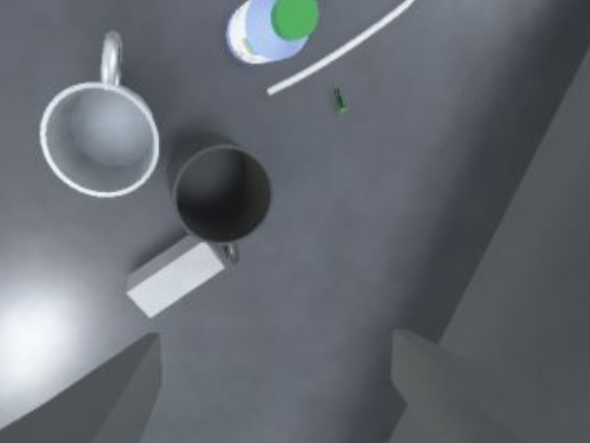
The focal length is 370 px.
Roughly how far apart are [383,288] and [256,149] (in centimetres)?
26.9

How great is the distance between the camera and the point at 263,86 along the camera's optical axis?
381 mm

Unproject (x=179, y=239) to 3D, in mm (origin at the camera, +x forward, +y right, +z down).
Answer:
(399, -129, 21)

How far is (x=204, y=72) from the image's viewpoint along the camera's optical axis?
1.168 feet

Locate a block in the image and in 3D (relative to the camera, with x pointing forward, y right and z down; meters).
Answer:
(172, 274), at (0.369, -0.127, 0.055)

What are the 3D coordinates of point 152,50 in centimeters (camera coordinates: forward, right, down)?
(33.3, -13.0, -15.5)

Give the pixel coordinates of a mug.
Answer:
[219,191]

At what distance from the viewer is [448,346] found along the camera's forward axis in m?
0.71

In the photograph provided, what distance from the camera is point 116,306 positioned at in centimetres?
39.6

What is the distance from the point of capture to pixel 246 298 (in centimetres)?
45.6

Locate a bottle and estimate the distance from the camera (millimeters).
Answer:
[271, 24], 267 millimeters

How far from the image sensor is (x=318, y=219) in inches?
17.96

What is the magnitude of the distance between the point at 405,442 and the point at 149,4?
0.84 m

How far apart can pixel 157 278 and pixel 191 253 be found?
0.141ft

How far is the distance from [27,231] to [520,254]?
686mm

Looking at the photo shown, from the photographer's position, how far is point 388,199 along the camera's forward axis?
48.4 centimetres

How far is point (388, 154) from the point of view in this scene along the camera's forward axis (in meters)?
0.46
